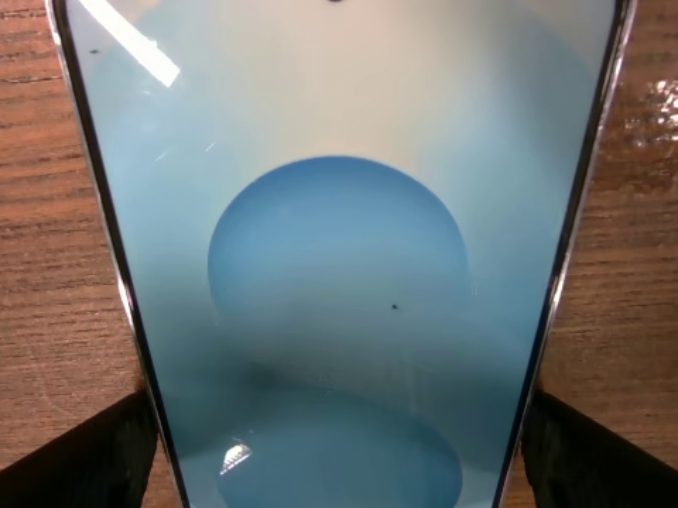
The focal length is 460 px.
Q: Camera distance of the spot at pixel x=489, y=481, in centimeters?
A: 9.5 centimeters
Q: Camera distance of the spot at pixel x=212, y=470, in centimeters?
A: 9.3 centimeters
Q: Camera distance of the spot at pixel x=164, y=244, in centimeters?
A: 7.2 centimeters
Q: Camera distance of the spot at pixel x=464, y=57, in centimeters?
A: 6.0 centimeters
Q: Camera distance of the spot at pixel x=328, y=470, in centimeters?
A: 9.2 centimeters
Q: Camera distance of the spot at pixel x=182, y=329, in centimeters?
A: 7.8 centimeters
